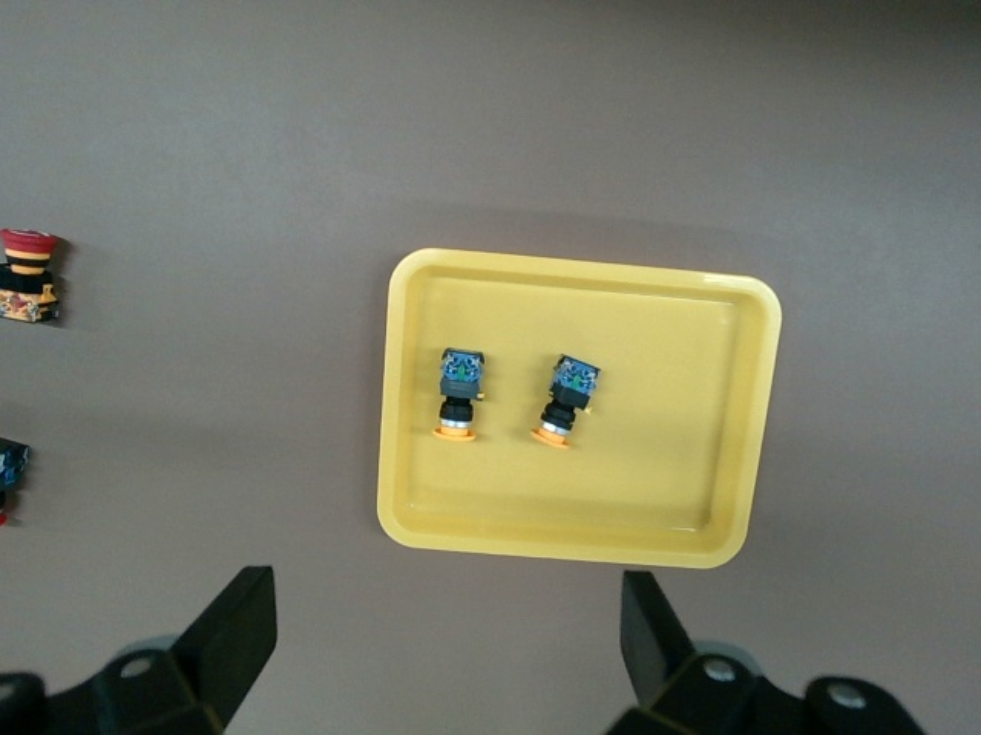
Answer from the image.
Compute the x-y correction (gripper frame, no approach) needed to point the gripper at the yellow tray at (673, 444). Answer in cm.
18.0 to the right; 5.4 down
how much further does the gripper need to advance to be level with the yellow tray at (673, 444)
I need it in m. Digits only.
0.378
